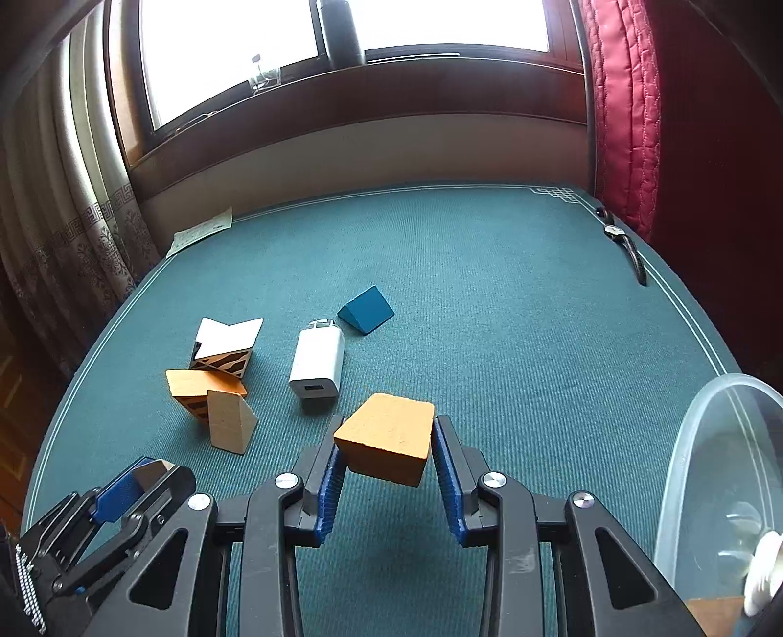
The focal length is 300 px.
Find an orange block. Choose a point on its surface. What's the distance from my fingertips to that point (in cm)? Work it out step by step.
Where the fingertips would meet: at (396, 428), depth ≈ 12.9 cm
Orange block: at (386, 443), depth ≈ 9.2 cm
Ahead = object depth - fingertip depth = 9.2 - 12.9 = -3.7 cm
Right of the fingertips ≈ -0.3 cm
Down from the fingertips ≈ -0.5 cm
Distance = sqrt(ahead^2 + right^2 + down^2) = sqrt((-3.7)^2 + (-0.3)^2 + (-0.5)^2) = 3.7 cm
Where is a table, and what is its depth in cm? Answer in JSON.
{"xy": [489, 274], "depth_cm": 25.4}
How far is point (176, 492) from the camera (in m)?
0.112
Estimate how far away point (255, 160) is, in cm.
46.6
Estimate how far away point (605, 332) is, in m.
0.189
